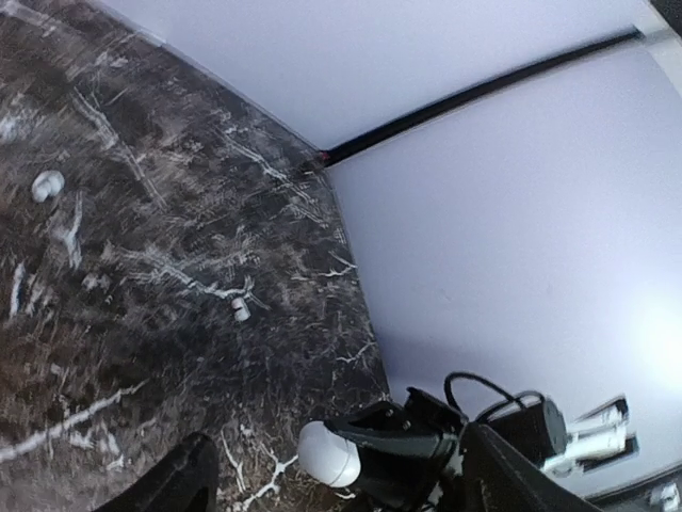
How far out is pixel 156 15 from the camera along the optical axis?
41.3cm

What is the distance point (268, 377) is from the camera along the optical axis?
425mm

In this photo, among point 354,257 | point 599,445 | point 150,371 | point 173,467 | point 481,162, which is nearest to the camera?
point 173,467

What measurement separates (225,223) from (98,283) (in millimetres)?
212

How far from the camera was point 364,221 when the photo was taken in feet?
2.98

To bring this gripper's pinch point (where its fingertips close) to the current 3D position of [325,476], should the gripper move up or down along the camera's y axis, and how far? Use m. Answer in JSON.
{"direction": "down", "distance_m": 0.069}

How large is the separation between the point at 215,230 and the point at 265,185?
178 millimetres

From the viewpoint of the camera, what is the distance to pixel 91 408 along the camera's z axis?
0.734 ft

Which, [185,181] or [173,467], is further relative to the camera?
[185,181]

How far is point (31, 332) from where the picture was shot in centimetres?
20.2

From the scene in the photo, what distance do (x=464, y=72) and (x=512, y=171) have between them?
0.845ft

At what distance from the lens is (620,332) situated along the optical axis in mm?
595

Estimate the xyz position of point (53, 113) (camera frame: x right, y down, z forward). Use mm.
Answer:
(-272, -141, 266)

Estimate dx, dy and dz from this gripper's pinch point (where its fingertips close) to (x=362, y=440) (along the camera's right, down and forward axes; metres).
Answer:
(0.018, 0.065, 0.126)

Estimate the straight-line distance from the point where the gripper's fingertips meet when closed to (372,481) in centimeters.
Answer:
16.5

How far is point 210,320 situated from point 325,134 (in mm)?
632

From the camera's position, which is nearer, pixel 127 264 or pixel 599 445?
pixel 127 264

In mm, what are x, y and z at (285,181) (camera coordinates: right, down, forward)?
(-86, -139, 658)

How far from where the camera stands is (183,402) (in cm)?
30.6

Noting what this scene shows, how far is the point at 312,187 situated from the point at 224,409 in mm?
519

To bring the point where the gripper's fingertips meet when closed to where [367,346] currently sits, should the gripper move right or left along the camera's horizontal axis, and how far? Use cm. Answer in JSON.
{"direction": "right", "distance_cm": 6.8}

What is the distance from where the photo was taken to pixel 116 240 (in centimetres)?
30.4

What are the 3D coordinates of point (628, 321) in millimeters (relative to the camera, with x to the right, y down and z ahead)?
(627, 135, 589)

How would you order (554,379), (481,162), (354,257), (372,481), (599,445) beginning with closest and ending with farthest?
1. (372,481)
2. (599,445)
3. (554,379)
4. (481,162)
5. (354,257)

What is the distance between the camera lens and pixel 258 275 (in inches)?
19.23

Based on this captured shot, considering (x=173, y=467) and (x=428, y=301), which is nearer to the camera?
(x=173, y=467)

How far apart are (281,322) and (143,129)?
1.018 feet
